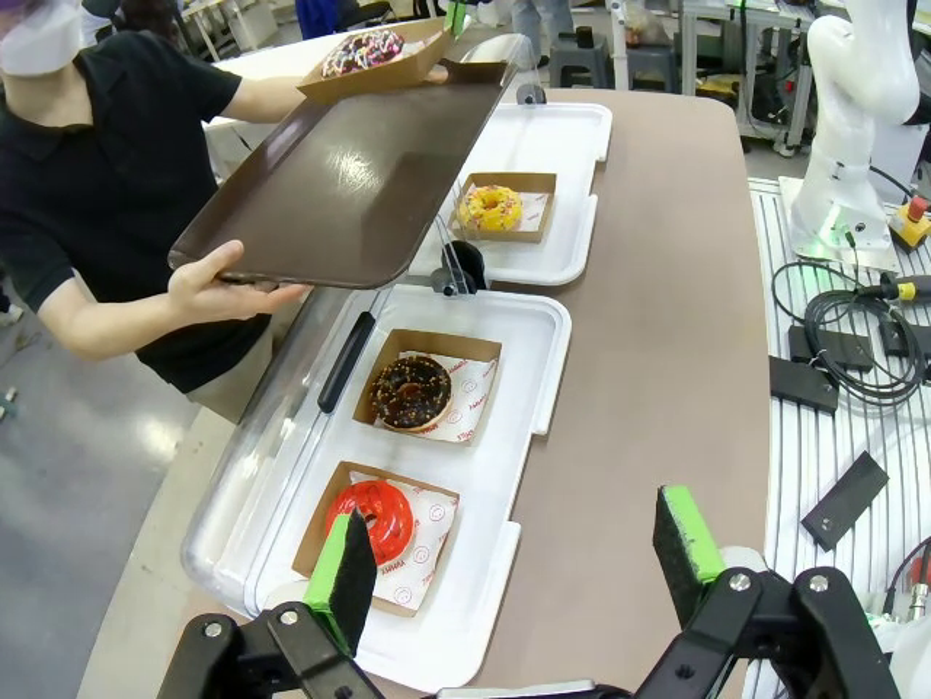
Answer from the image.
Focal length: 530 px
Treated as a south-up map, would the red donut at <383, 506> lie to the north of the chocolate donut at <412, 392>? Yes
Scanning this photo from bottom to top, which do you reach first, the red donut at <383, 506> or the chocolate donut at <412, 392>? The red donut
